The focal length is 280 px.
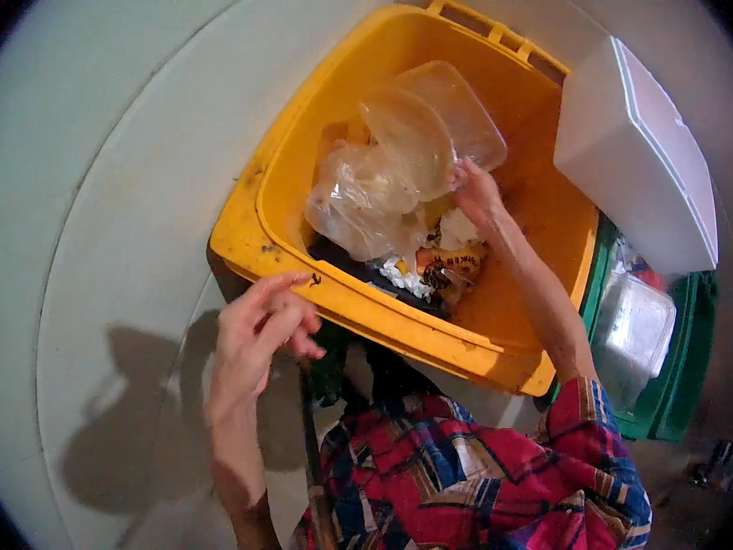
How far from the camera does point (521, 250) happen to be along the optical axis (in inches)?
13.97

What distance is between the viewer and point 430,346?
0.362 metres

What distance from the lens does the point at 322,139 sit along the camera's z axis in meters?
0.508

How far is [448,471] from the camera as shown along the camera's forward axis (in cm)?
21.7

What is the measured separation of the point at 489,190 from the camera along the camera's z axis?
1.258ft

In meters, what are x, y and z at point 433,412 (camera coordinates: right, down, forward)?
(0.119, 0.244, 0.454)

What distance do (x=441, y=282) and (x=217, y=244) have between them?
628 mm

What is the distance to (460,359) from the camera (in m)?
0.362

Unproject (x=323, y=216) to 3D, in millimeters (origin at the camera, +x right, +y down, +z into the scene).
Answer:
(-92, -126, 598)

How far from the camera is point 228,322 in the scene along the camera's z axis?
0.213 m

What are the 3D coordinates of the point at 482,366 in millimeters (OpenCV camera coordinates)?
(165, 130, 365)

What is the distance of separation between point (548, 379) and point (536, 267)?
0.193m

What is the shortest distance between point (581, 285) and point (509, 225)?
0.613ft

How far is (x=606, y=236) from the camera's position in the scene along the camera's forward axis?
1.306 feet

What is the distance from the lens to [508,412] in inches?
49.80
